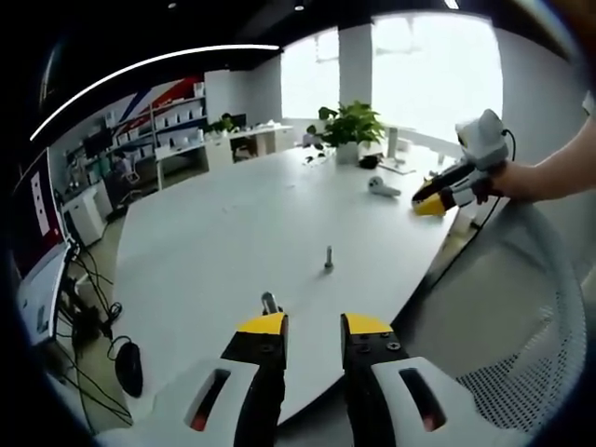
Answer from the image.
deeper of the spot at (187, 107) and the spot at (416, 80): The spot at (187, 107)
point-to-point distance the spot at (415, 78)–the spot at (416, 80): 0.03 meters
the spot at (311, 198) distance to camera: 0.68 meters
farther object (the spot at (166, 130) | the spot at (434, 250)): The spot at (166, 130)
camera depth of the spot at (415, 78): 1.84 meters
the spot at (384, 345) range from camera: 0.07 meters
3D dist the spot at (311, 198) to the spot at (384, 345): 0.63 meters
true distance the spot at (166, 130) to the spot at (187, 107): 0.89 meters
